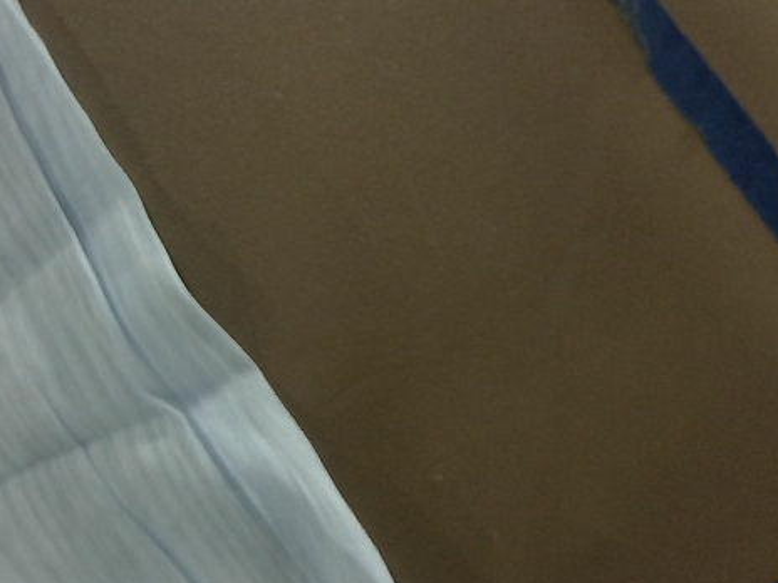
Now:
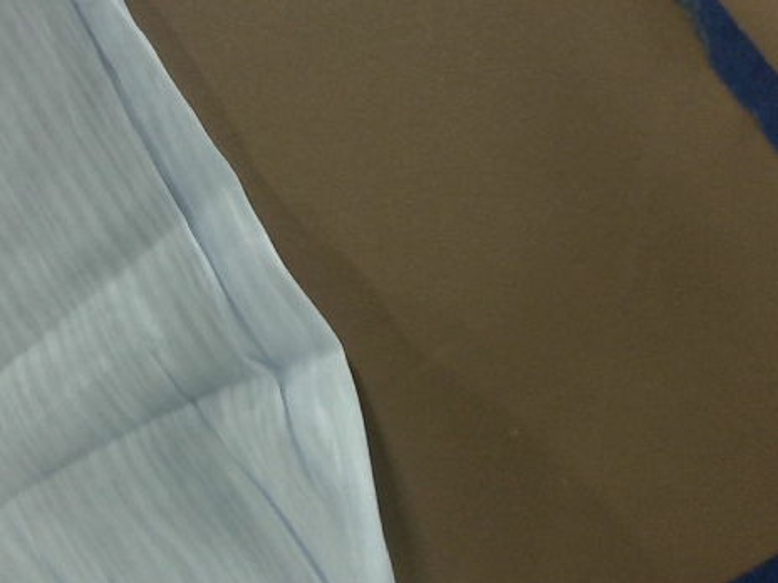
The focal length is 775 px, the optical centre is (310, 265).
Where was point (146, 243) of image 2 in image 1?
[35, 263]
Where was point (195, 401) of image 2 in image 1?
[85, 443]
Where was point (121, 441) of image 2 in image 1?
[3, 487]
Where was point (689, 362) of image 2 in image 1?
[629, 400]
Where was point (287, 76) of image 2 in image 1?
[193, 79]
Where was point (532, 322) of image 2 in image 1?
[458, 354]
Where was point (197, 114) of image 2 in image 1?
[93, 121]
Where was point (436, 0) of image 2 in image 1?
out of view
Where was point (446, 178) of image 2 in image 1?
[366, 194]
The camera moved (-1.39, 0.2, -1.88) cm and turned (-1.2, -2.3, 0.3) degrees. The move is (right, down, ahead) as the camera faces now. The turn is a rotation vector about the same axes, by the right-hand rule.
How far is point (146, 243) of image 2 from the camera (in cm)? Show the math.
Same point in image 1: (35, 263)
Lens distortion: small
With the camera's turn undone = (35, 263) rotated by (1.2, 2.3, -0.3) degrees = (69, 248)
Parallax in x = 69 − 146 = -77 px
Pixels from centre = 69 − 310 = -241 px
Depth = (focal length × move right − pixels from centre × move ahead) ÷ parallax = (775 × (-1.39) − (-241) × (-1.88)) ÷ (-77) = (-1077.25 − 453.08) ÷ (-77) = -1530.33 ÷ (-77) = 19.9 cm
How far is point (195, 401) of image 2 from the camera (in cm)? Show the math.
Same point in image 1: (85, 443)
Lens distortion: small
With the camera's turn undone = (85, 443) rotated by (1.2, 2.3, -0.3) degrees = (120, 425)
Parallax in x = 120 − 195 = -75 px
Pixels from centre = 120 − 310 = -190 px
Depth = (focal length × move right − pixels from centre × move ahead) ÷ parallax = (775 × (-1.39) − (-190) × (-1.88)) ÷ (-75) = (-1077.25 − 357.2) ÷ (-75) = -1434.45 ÷ (-75) = 19.1 cm
